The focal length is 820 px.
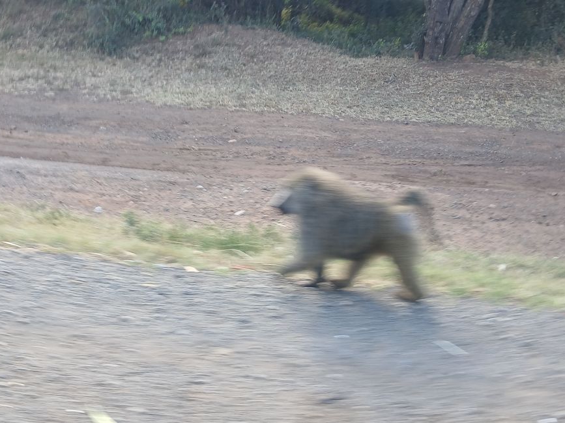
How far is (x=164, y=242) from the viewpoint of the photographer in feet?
24.7

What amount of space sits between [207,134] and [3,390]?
37.5 ft

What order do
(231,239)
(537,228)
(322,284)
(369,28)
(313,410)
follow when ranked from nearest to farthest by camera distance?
(313,410)
(322,284)
(231,239)
(537,228)
(369,28)

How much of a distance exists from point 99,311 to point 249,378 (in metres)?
1.32

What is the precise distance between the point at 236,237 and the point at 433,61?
1339 centimetres

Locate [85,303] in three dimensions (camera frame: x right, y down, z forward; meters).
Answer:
(-1.28, 0.60, 5.27)

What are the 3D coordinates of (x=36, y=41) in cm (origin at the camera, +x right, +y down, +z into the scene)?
(-650, -451, 2131)

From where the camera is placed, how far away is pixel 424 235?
9344mm

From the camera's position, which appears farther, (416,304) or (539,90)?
(539,90)

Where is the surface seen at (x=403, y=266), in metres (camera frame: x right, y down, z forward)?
(0.83, 0.38, 5.73)

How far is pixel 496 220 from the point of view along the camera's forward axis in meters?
11.0

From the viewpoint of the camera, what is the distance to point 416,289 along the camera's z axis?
18.7 ft

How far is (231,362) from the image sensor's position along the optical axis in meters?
4.50

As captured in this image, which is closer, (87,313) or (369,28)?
(87,313)

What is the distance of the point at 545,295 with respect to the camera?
19.9ft

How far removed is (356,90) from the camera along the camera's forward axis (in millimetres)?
18260

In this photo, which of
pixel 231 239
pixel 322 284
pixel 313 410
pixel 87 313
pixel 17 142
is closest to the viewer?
pixel 313 410

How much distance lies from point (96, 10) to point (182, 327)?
18594 millimetres

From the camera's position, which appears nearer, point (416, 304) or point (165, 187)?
point (416, 304)

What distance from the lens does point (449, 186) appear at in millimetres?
12581

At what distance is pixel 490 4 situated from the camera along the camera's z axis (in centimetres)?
2200

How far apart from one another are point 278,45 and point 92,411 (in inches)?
710

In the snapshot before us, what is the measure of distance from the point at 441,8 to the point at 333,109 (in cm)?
507
